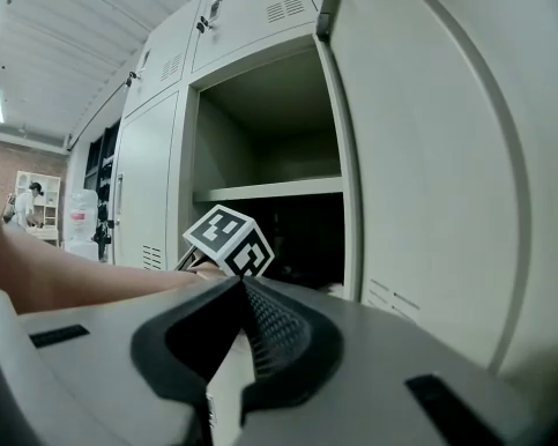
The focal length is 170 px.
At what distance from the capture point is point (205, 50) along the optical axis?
0.23 meters

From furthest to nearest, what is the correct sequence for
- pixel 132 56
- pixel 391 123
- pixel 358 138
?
pixel 132 56
pixel 358 138
pixel 391 123

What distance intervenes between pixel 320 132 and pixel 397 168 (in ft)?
1.70

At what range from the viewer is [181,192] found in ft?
0.83

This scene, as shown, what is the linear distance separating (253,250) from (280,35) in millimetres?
323

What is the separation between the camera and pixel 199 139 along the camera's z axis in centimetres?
30.8

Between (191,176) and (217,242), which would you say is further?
(191,176)

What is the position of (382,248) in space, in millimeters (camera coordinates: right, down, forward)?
(88, 24, 143)

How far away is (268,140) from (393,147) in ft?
1.87

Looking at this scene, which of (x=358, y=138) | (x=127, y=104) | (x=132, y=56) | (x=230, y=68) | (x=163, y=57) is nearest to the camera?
(x=358, y=138)

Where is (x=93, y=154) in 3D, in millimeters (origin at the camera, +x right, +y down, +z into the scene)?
(-3395, -1151, 1929)

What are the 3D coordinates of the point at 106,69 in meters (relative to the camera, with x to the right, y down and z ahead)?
(-1.912, -1.703, 0.893)

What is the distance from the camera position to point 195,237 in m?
0.19

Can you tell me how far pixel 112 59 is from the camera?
807mm

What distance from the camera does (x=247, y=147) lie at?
1.738ft

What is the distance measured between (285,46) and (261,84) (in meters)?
0.11

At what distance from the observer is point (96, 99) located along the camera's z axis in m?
1.23

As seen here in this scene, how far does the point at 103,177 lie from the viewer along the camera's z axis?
174.0 centimetres

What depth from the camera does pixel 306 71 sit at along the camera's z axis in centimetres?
25.8

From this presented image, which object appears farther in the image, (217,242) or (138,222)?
(138,222)

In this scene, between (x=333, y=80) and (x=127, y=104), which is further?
(x=127, y=104)

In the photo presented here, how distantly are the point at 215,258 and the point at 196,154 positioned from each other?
0.24m

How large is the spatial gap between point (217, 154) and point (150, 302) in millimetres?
386
